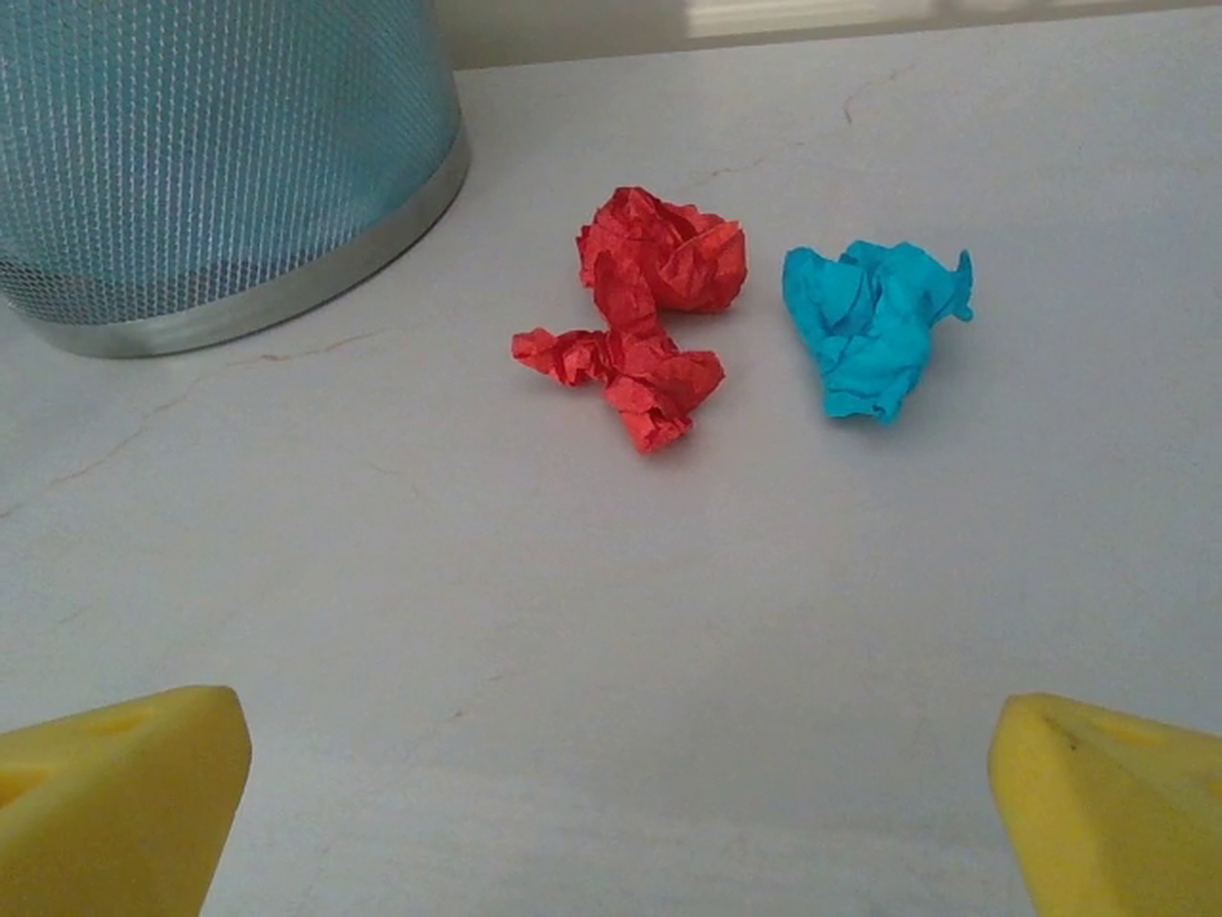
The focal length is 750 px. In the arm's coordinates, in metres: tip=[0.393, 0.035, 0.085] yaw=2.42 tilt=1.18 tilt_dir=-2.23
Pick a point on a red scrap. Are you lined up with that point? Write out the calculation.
Red scrap: pixel (650, 318)
Where the gripper would land if lowered vertically: (668, 863)
Offset right in the picture ≈ 0.002 m
Offset up in the picture ≈ 0.147 m
Picture right, in the arm's axes = (cos(yaw), sin(yaw)) = (cos(2.42), sin(2.42)) = (-0.751, 0.661)
Picture up, in the arm's axes = (-sin(yaw), cos(yaw)) = (-0.661, -0.751)
Move = offset right × picture right + offset up × picture up = 0.002 × (-0.751, 0.661) + 0.147 × (-0.661, -0.751) = (-0.099, -0.109) m
New position = tip + move = (0.393, 0.035) + (-0.099, -0.109) = (0.294, -0.074) m
Length of the move = √((-0.099)² + (-0.109)²) = 0.147 m
Lined up (within 0.02 m)? 0.147 ≥ 0.02, so no
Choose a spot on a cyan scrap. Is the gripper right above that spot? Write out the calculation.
Cyan scrap: pixel (875, 325)
Where the gripper would land if lowered vertically: (668, 863)
Offset right in the picture ≈ 0.063 m
Offset up in the picture ≈ 0.125 m
Picture right, in the arm's axes = (cos(yaw), sin(yaw)) = (cos(2.42), sin(2.42)) = (-0.751, 0.661)
Picture up, in the arm's axes = (-sin(yaw), cos(yaw)) = (-0.661, -0.751)
Move = offset right × picture right + offset up × picture up = 0.063 × (-0.751, 0.661) + 0.125 × (-0.661, -0.751) = (-0.130, -0.052) m
New position = tip + move = (0.393, 0.035) + (-0.130, -0.052) = (0.263, -0.017) m
Length of the move = √((-0.130)² + (-0.052)²) = 0.140 m
Lined up (within 0.02 m)? 0.140 ≥ 0.02, so no
